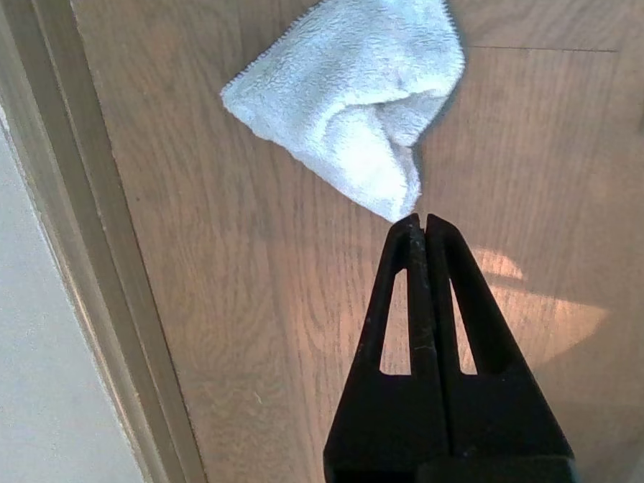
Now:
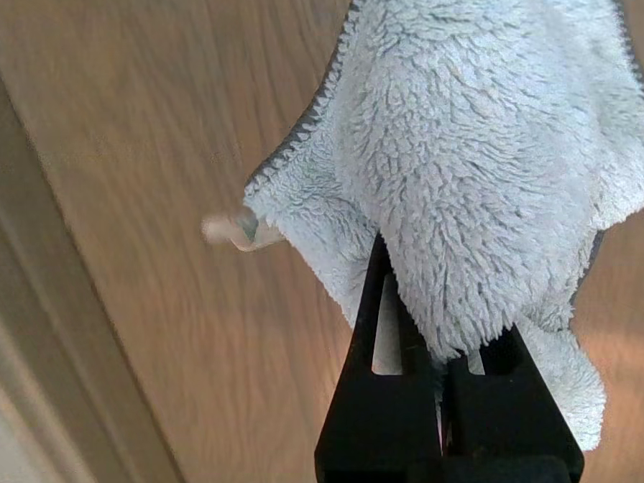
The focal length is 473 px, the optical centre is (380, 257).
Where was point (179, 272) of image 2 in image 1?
[194, 194]
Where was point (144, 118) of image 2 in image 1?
[184, 83]
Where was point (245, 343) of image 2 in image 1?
[237, 250]
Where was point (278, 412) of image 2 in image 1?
[256, 305]
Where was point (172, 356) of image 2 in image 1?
[180, 259]
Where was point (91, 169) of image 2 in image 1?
[140, 116]
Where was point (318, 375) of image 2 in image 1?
[289, 275]
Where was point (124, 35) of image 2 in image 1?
[179, 28]
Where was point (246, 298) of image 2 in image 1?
[242, 215]
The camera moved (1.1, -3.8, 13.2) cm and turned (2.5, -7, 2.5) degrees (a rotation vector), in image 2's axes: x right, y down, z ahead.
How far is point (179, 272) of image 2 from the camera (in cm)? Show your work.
Match in image 1: (194, 194)
Lens distortion: small
With the camera's turn undone = (194, 194) rotated by (-2.5, 7, -2.5) degrees = (257, 224)
Disparity in x = 257 - 179 = 78 px
Pixels from centre = 257 - 380 = -123 px
Depth = (focal length * move right - pixels from centre * move ahead) / disparity = (473 * 1.1 - (-123) * 13.2) / 78 = (520.3 - (-1623.6)) / 78 = 2143.9 / 78 = 27.5 cm
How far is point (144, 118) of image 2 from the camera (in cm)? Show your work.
Match in image 1: (184, 83)
Lens distortion: small
With the camera's turn undone = (184, 83) rotated by (-2.5, 7, -2.5) degrees = (245, 120)
Disparity in x = 245 - 144 = 101 px
Pixels from centre = 245 - 380 = -135 px
Depth = (focal length * move right - pixels from centre * move ahead) / disparity = (473 * 1.1 - (-135) * 13.2) / 101 = (520.3 - (-1782)) / 101 = 2302.3 / 101 = 22.8 cm
